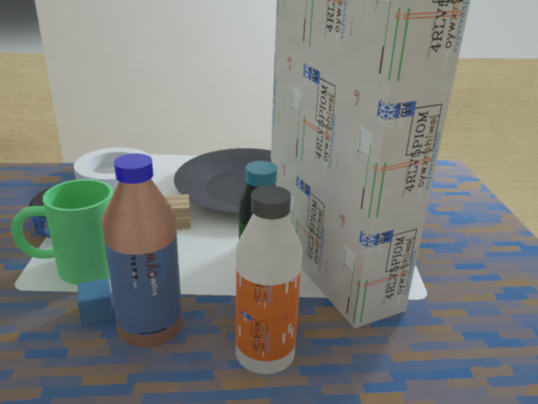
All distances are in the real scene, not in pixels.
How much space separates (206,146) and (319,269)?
1638 millimetres

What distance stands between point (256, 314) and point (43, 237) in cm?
33.3

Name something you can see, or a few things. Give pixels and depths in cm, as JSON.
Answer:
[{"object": "mug", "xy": [71, 229], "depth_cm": 50.7}, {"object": "bottle", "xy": [142, 256], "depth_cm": 42.0}]

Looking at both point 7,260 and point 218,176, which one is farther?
point 218,176

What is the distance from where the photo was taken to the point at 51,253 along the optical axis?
1.796 ft

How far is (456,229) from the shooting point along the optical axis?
665mm

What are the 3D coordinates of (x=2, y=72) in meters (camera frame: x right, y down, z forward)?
(-2.166, -1.051, 4.203)

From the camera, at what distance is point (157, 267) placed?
1.414ft

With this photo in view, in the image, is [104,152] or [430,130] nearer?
[430,130]

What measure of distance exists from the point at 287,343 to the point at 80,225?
0.768 ft

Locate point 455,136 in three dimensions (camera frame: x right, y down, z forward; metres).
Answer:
(1.183, -0.414, 3.279)

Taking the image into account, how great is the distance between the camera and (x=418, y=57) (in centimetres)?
38.1

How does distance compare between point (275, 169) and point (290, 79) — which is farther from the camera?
point (290, 79)

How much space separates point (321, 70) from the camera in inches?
18.21

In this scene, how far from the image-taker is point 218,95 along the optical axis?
202.1cm

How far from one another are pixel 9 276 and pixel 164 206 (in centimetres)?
24.0

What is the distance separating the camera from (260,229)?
0.389 metres

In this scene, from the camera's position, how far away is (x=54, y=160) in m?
2.782
